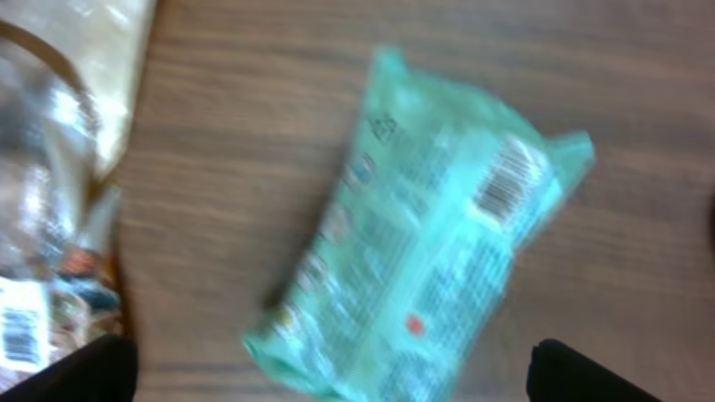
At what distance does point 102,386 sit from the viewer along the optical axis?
7.9 centimetres

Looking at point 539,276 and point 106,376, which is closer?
point 106,376

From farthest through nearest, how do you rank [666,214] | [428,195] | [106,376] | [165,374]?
[165,374] > [666,214] > [428,195] > [106,376]

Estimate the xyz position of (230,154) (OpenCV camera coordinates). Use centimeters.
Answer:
(-5.2, -1.9, 18.6)

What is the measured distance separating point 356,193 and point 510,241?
53 mm

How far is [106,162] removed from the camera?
0.619 feet

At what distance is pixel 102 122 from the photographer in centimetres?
18.1

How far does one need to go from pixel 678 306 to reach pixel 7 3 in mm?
267

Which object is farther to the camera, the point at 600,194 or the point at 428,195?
the point at 600,194

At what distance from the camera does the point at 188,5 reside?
17.9cm

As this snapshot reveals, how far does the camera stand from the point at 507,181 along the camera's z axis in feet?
0.494

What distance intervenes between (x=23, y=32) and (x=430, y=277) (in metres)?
0.167

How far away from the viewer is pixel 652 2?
163mm

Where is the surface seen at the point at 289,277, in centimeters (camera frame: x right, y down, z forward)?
(-2.8, 3.2, 19.2)

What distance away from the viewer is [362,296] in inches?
6.26

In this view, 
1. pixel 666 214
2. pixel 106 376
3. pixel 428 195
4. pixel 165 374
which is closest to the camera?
pixel 106 376

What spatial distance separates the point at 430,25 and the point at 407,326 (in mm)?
108

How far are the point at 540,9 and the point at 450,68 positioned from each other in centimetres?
3.7

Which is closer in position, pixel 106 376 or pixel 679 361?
pixel 106 376

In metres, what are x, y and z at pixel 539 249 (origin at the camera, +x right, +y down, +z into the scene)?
(0.068, 0.018, 0.179)

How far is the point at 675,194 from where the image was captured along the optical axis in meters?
0.172

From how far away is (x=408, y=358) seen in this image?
0.527 ft
